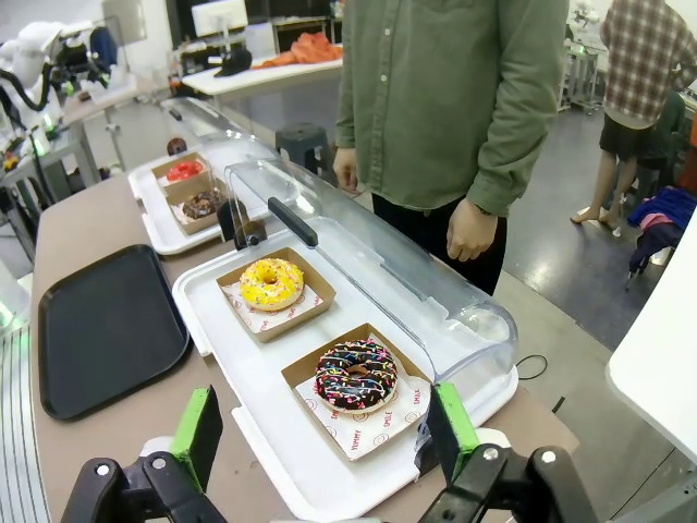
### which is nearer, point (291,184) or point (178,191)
point (291,184)

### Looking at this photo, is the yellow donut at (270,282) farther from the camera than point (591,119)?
no

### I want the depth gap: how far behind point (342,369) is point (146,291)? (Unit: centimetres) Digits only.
18.0

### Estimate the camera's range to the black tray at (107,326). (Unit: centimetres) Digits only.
55.5

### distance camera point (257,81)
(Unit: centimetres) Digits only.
165.5

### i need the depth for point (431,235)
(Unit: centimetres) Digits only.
77.0

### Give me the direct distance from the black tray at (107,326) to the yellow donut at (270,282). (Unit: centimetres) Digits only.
28.8

